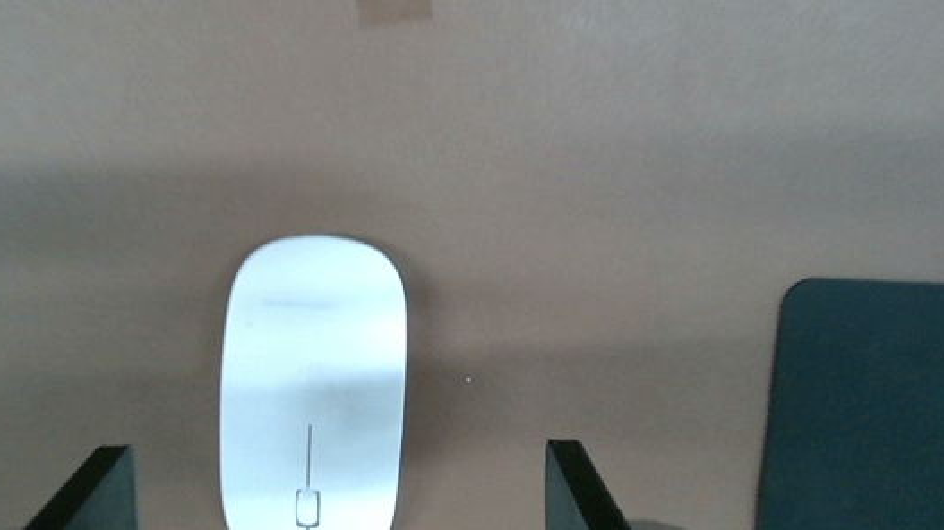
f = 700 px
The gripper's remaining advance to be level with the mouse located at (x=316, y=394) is 59 mm.
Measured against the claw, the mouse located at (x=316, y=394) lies left.
